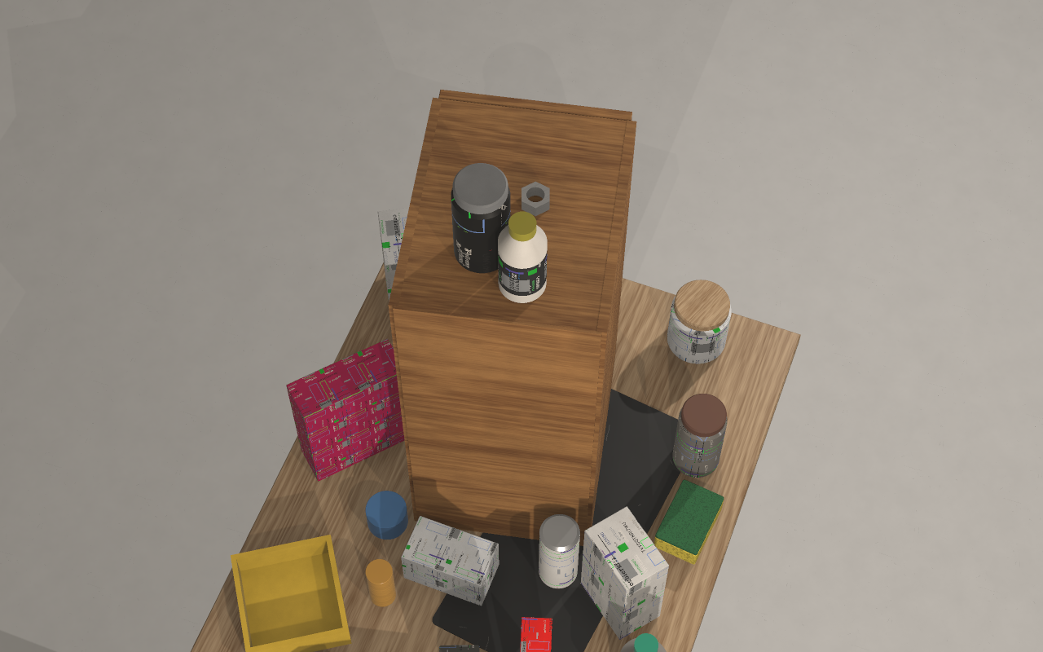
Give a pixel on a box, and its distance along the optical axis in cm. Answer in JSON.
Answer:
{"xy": [450, 560], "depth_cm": 240.2}

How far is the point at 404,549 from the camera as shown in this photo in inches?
94.90

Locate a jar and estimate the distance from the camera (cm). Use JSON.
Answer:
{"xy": [479, 215], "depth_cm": 193.4}

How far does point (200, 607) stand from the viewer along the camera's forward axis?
3299 millimetres

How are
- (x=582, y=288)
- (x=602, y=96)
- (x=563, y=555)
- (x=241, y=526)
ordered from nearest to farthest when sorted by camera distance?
(x=582, y=288) < (x=563, y=555) < (x=241, y=526) < (x=602, y=96)

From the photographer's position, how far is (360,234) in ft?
12.188

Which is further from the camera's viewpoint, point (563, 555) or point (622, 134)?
point (563, 555)

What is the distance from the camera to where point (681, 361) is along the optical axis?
2.642 m

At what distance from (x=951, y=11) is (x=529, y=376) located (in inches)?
89.38

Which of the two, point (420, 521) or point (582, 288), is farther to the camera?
point (420, 521)

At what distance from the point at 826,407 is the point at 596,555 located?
4.253 feet

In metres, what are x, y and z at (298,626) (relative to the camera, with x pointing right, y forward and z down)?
(-0.300, 2.430, 0.404)

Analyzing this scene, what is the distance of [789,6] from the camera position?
13.210 feet

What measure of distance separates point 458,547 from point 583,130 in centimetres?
61.4

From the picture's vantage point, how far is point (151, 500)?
3408mm

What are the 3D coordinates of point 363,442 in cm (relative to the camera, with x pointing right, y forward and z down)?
(-22.1, 251.7, 16.3)

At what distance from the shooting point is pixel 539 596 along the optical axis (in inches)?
96.58

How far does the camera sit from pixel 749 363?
103.95 inches

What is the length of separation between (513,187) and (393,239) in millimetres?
479
